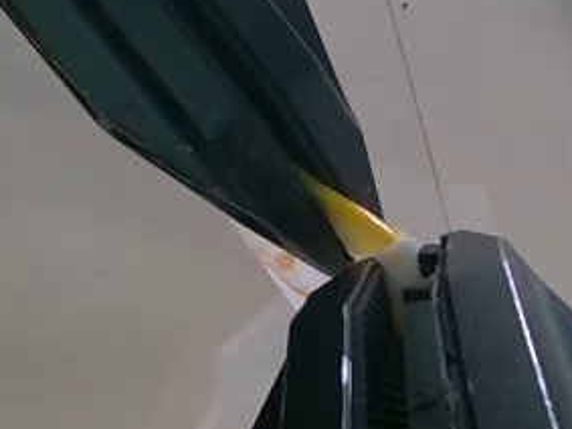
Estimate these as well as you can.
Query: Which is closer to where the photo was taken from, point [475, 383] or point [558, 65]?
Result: point [475, 383]
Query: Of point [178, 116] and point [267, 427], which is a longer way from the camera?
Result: point [178, 116]
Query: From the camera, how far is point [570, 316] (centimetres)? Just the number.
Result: 7.2
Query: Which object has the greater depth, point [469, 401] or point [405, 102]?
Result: point [405, 102]
